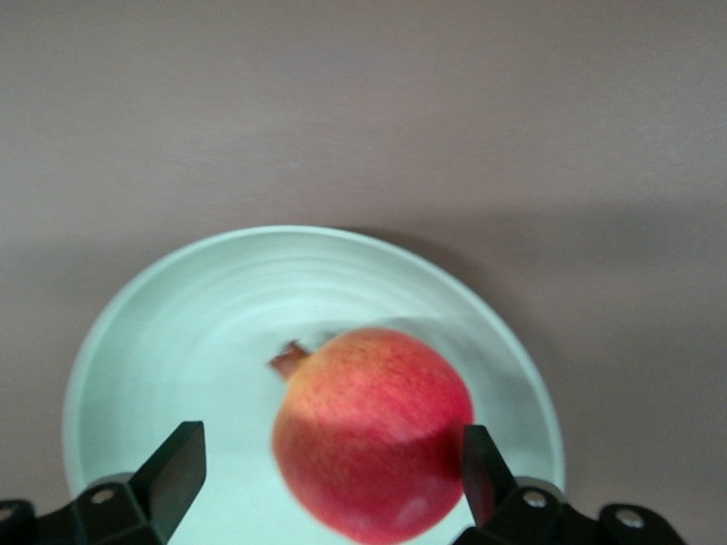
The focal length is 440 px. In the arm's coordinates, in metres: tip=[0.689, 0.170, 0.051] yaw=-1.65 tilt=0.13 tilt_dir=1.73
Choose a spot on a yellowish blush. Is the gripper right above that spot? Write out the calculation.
Yellowish blush: pixel (309, 384)
Going straight down, the gripper lands at: (337, 434)
Offset right in the image ≈ -0.011 m
Offset up in the image ≈ 0.019 m
Image right, in the arm's axes = (cos(yaw), sin(yaw)) = (cos(-1.65), sin(-1.65)) = (-0.079, -0.997)
Image up, in the arm's axes = (-sin(yaw), cos(yaw)) = (0.997, -0.079)
Move = offset right × image right + offset up × image up = -0.011 × (-0.079, -0.997) + 0.019 × (0.997, -0.079) = (0.020, 0.009) m
New position = tip + move = (0.689, 0.170) + (0.020, 0.009) = (0.709, 0.179) m
Distance to move = √(0.020² + 0.009²) = 0.022 m
Lined up (within 0.02 m)? 0.022 ≥ 0.02, so no
